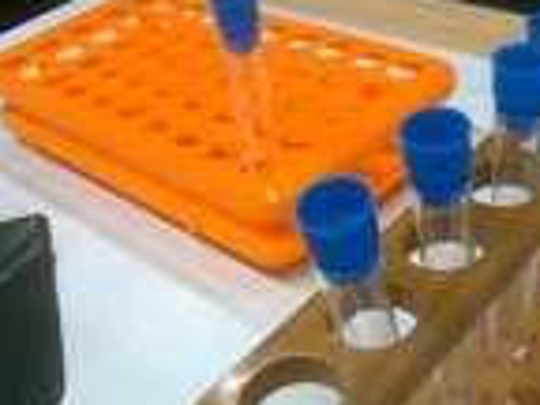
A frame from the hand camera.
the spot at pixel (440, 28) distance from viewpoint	55.0 centimetres
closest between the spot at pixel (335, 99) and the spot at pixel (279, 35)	The spot at pixel (335, 99)
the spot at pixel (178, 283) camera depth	35.5 centimetres
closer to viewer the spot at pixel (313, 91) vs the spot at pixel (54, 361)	The spot at pixel (54, 361)
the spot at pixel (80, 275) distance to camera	37.2 centimetres
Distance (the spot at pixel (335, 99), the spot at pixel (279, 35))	8.1 centimetres
